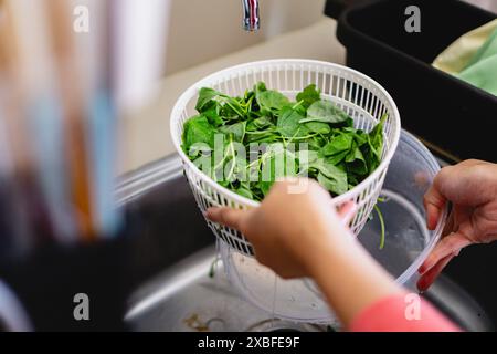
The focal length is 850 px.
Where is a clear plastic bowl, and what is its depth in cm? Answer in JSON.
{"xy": [391, 257], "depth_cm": 98.1}
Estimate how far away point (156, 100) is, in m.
1.042
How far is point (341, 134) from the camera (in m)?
0.825
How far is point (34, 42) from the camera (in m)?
0.863
